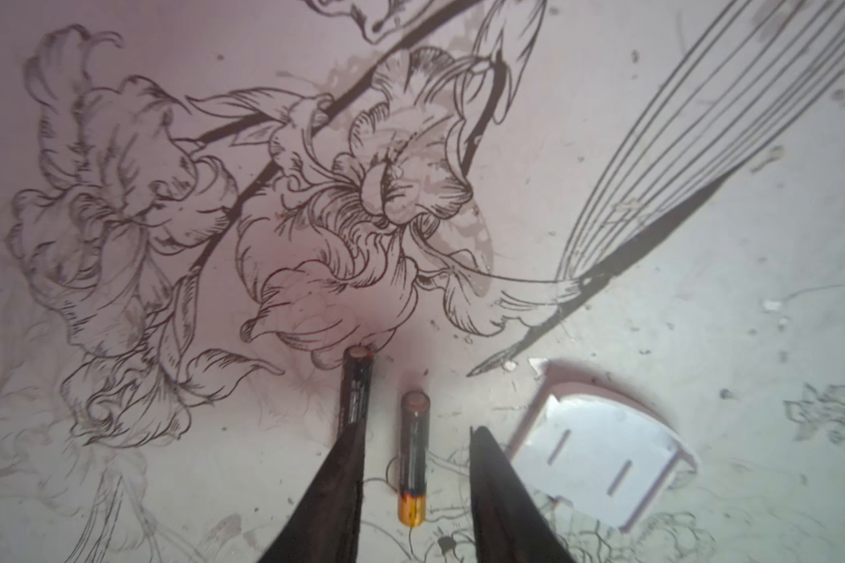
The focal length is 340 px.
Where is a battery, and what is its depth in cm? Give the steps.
Position in the image: (415, 402)
Endpoints: (411, 526), (416, 390)
Span in the image = sqrt((416 - 411)^2 + (526 - 390)^2) = 136 px
Real span: about 4.4 cm
Distance = focal length * real span / span in the image = 340 * 4.4 / 136 = 11.0 cm
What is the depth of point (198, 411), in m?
0.13
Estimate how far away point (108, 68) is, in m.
0.11
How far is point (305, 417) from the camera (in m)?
0.13
